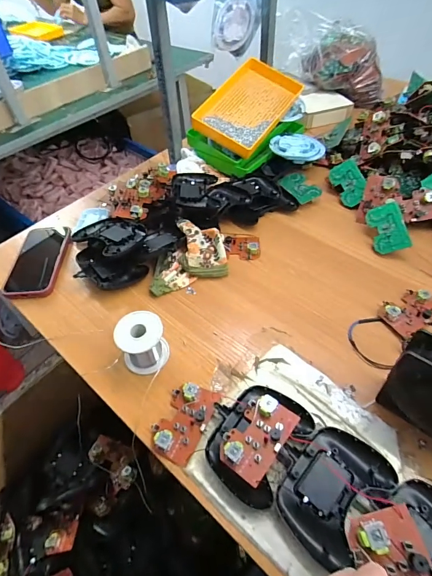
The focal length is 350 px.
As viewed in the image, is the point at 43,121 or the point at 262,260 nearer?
the point at 262,260

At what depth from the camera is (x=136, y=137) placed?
172.3 cm

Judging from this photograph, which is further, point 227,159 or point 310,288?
point 227,159

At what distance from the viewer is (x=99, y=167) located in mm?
1520

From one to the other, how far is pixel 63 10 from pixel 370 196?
73.38 inches

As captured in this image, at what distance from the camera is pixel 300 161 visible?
75.9 cm

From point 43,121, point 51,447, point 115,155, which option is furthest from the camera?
point 115,155

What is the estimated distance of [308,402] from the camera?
1.503 feet

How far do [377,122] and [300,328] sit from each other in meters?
0.474

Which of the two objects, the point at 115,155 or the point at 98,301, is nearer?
the point at 98,301

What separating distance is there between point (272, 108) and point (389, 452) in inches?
28.04

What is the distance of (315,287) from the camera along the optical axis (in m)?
0.594

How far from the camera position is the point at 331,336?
1.699ft

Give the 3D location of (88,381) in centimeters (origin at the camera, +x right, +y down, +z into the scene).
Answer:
(-17.6, 12.7, 48.9)

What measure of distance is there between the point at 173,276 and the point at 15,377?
1102 millimetres

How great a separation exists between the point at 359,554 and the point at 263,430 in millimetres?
150

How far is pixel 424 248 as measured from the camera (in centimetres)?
61.1

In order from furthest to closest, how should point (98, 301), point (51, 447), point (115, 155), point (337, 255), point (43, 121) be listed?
1. point (115, 155)
2. point (43, 121)
3. point (51, 447)
4. point (337, 255)
5. point (98, 301)

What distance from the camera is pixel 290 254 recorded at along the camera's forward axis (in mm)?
640

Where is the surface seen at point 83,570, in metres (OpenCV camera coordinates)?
(-0.218, 0.465, 0.602)

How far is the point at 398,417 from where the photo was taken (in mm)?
443

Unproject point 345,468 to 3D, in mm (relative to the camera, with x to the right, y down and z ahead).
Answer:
(141, 197, 399)

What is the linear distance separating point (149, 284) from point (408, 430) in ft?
1.370
